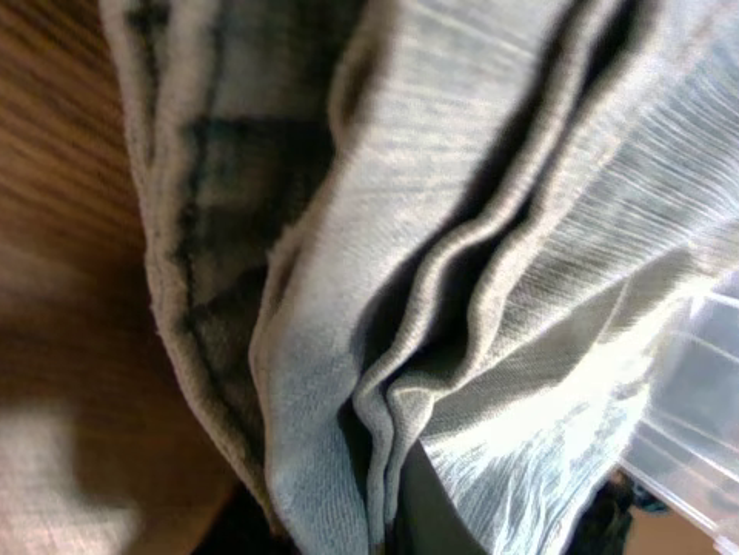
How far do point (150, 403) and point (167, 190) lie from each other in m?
0.037

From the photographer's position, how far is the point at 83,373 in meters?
0.071

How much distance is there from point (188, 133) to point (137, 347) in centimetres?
3.4

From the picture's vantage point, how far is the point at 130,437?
0.081 meters

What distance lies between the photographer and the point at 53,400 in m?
0.069

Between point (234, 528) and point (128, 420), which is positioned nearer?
point (234, 528)

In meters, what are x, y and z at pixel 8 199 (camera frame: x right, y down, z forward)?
(-0.042, -0.009, 0.056)

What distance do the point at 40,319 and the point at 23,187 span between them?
0.71 inches

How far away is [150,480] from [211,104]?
66 millimetres

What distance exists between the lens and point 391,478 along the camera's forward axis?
0.245ft

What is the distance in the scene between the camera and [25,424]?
68 mm

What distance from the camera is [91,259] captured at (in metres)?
0.065

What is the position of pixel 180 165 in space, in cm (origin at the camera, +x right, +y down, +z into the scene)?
(-2.5, -1.5, 6.4)

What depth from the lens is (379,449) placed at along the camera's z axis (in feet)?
0.263

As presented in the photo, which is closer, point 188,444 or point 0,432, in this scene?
point 0,432

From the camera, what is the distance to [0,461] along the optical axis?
0.221 feet
